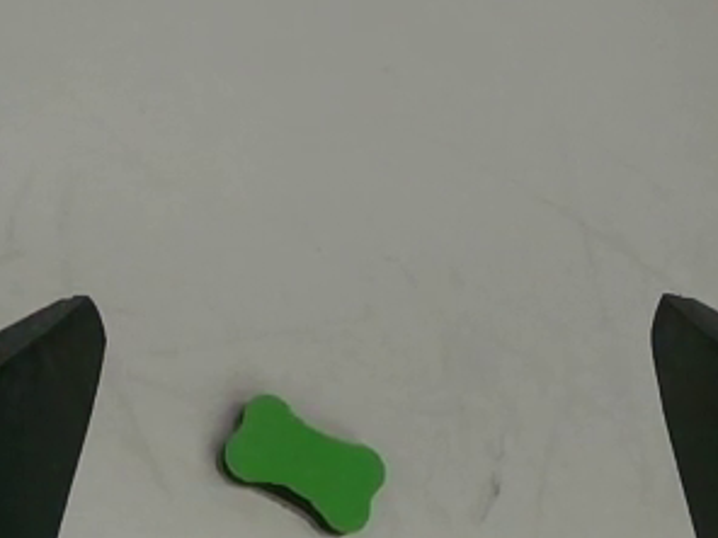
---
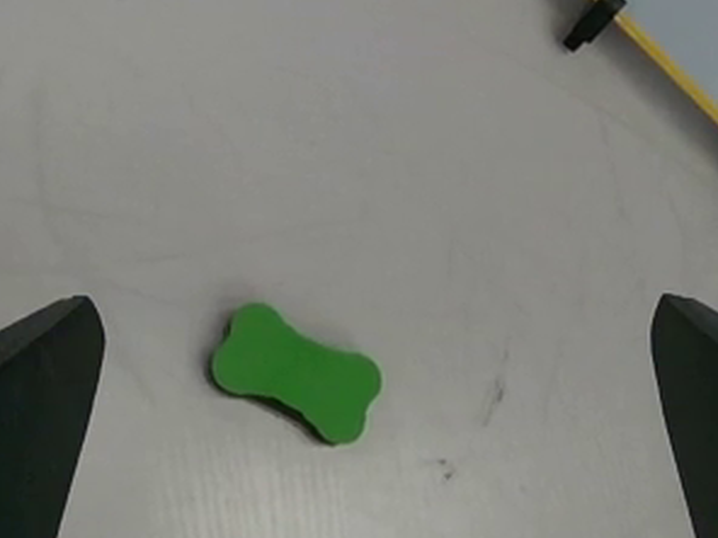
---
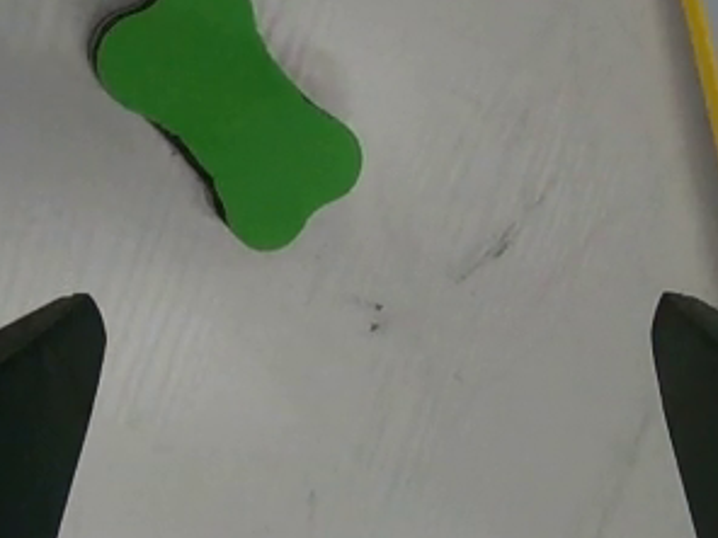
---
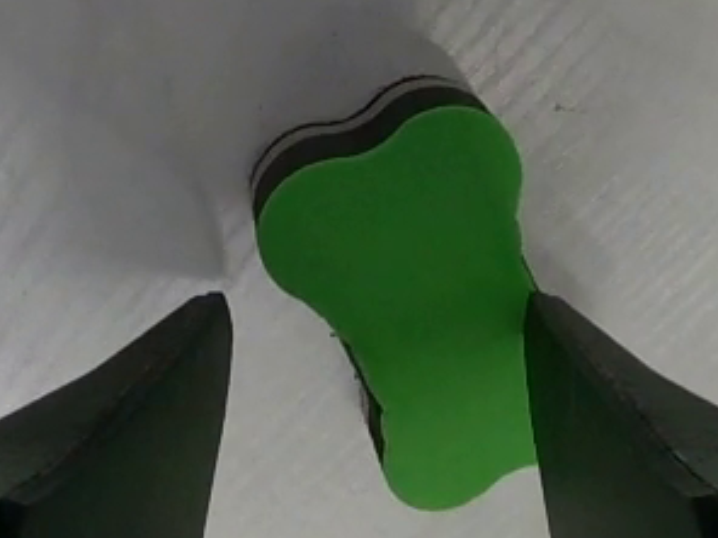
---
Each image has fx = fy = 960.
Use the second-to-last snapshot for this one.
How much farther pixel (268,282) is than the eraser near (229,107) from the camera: 3.9 cm.
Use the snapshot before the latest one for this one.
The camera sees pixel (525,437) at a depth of 33.5 cm.
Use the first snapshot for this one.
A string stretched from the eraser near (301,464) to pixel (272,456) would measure 1.4 cm.
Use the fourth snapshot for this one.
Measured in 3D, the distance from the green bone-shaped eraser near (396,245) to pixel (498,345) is 2.5 cm.
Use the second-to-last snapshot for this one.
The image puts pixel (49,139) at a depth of 23.3 cm.
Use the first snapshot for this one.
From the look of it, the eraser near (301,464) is 43.1 cm from the camera.
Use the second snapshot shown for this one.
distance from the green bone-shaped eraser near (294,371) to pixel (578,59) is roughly 25.2 cm
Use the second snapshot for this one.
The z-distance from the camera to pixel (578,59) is 53.1 cm.
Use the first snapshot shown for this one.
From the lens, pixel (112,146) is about 47.3 cm away.
